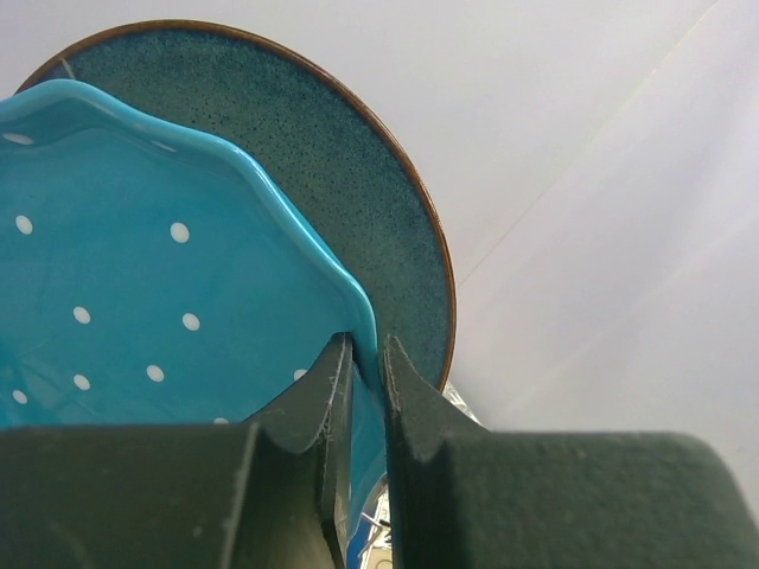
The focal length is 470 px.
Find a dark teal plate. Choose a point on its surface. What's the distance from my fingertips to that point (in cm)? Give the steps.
Where the fingertips would meet: pixel (365, 345), depth ≈ 14.9 cm
Dark teal plate: pixel (217, 80), depth ≈ 15.4 cm
Forward = object depth - fingertip depth = 15.4 - 14.9 = 0.5 cm
Right of the fingertips ≈ -5.0 cm
Down from the fingertips ≈ -8.8 cm
Distance = √(forward² + right² + down²) = √(0.5² + (-5.0)² + (-8.8)²) = 10.1 cm
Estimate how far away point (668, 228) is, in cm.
69.5
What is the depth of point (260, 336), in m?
0.157
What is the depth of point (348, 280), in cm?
13.7
